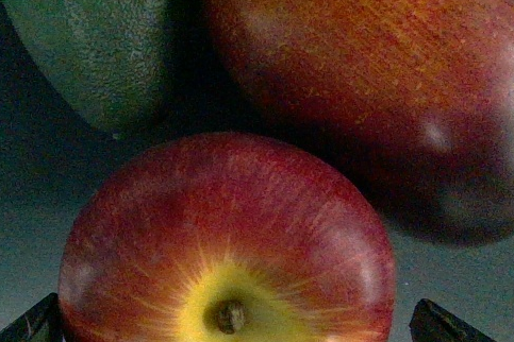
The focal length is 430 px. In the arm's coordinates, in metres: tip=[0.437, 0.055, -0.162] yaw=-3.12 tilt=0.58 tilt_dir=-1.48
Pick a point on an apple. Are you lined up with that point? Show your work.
Apple: pixel (229, 292)
Going straight down, the gripper lands at: (235, 312)
Offset right in the image ≈ -0.002 m
Offset up in the image ≈ 0.006 m
Image right, in the arm's axes = (cos(yaw), sin(yaw)) = (cos(-3.12), sin(-3.12)) = (-1.000, -0.022)
Image up, in the arm's axes = (-sin(yaw), cos(yaw)) = (0.022, -1.000)
Move = offset right * image right + offset up * image up = -0.002 * (-1.000, -0.022) + 0.006 * (0.022, -1.000) = (0.002, -0.006) m
Target = tip + move = (0.437, 0.055) + (0.002, -0.006) = (0.439, 0.049) m
Distance to move = sqrt(0.002^2 + (-0.006)^2) = 0.006 m
Lined up (within 0.02 m)? 0.006 < 0.02, so yes
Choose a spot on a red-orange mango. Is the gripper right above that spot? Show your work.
Red-orange mango: pixel (372, 75)
Going straight down, the gripper lands at: (235, 312)
Offset right in the image ≈ 0.028 m
Offset up in the image ≈ 0.052 m
Image right, in the arm's axes = (cos(yaw), sin(yaw)) = (cos(-3.12), sin(-3.12)) = (-1.000, -0.022)
Image up, in the arm's axes = (-sin(yaw), cos(yaw)) = (0.022, -1.000)
Move = offset right * image right + offset up * image up = 0.028 * (-1.000, -0.022) + 0.052 * (0.022, -1.000) = (-0.027, -0.053) m
Target = tip + move = (0.437, 0.055) + (-0.027, -0.053) = (0.410, 0.002) m
Distance to move = sqrt((-0.027)^2 + (-0.053)^2) = 0.059 m
Lined up (within 0.02 m)? 0.059 >= 0.02, so no
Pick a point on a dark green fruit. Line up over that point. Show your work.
Dark green fruit: pixel (90, 32)
Going straight down, the gripper lands at: (235, 312)
Offset right in the image ≈ -0.035 m
Offset up in the image ≈ 0.064 m
Image right, in the arm's axes = (cos(yaw), sin(yaw)) = (cos(-3.12), sin(-3.12)) = (-1.000, -0.022)
Image up, in the arm's axes = (-sin(yaw), cos(yaw)) = (0.022, -1.000)
Move = offset right * image right + offset up * image up = -0.035 * (-1.000, -0.022) + 0.064 * (0.022, -1.000) = (0.036, -0.063) m
Target = tip + move = (0.437, 0.055) + (0.036, -0.063) = (0.473, -0.008) m
Distance to move = sqrt(0.036^2 + (-0.063)^2) = 0.073 m
Lined up before moving (within 0.02 m)? 0.073 >= 0.02, so no
